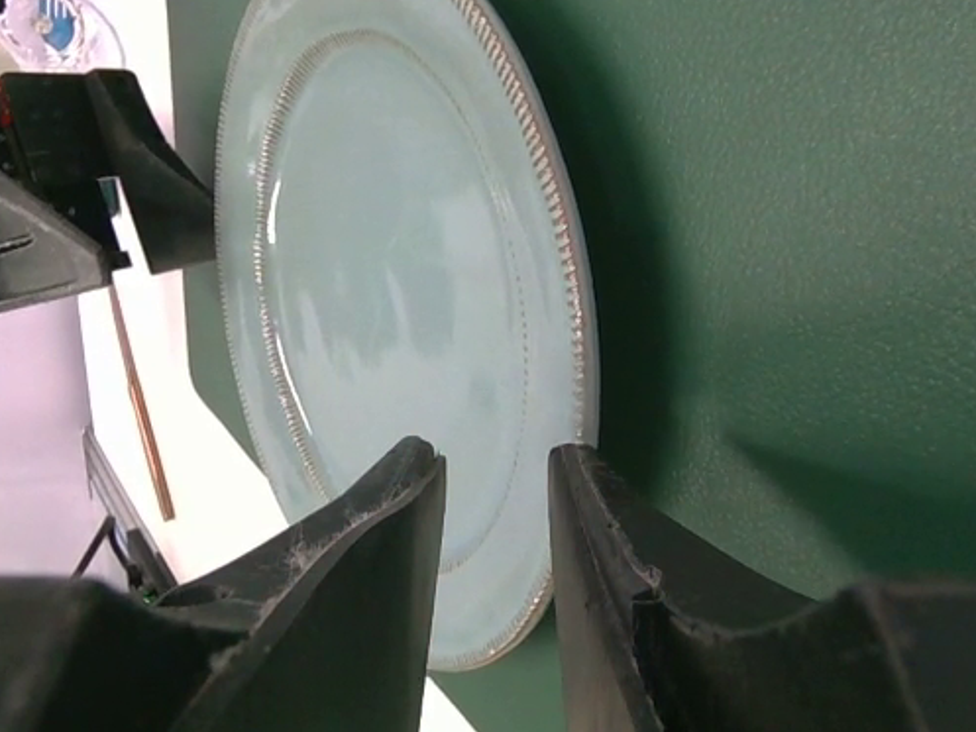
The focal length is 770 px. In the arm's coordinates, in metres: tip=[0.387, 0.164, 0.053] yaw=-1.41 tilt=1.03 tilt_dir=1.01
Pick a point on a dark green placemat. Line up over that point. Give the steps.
Dark green placemat: pixel (847, 118)
Spot straight below the gripper: (636, 411)
Error right in the picture ~ 0.043 m
Error up in the picture ~ 0.063 m
Picture right, in the arm's axes = (cos(yaw), sin(yaw)) = (cos(-1.41), sin(-1.41)) = (0.160, -0.987)
Picture up, in the arm's axes = (-sin(yaw), cos(yaw)) = (0.987, 0.160)
Move = error right * picture right + error up * picture up = 0.043 * (0.160, -0.987) + 0.063 * (0.987, 0.160) = (0.069, -0.032) m
New position = tip + move = (0.387, 0.164) + (0.069, -0.032) = (0.456, 0.132) m
Distance to move = sqrt(0.069**2 + (-0.032)**2) = 0.076 m
Lined up already (within 0.02 m)? 0.076 >= 0.02, so no
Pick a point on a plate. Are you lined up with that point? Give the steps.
Plate: pixel (405, 283)
Spot straight below the gripper: (636, 411)
Error right in the picture ~ -0.088 m
Error up in the picture ~ 0.017 m
Picture right, in the arm's axes = (cos(yaw), sin(yaw)) = (cos(-1.41), sin(-1.41)) = (0.160, -0.987)
Picture up, in the arm's axes = (-sin(yaw), cos(yaw)) = (0.987, 0.160)
Move = error right * picture right + error up * picture up = -0.088 * (0.160, -0.987) + 0.017 * (0.987, 0.160) = (0.003, 0.090) m
New position = tip + move = (0.387, 0.164) + (0.003, 0.090) = (0.390, 0.254) m
Distance to move = sqrt(0.003**2 + 0.090**2) = 0.090 m
Lined up (within 0.02 m)? 0.090 >= 0.02, so no
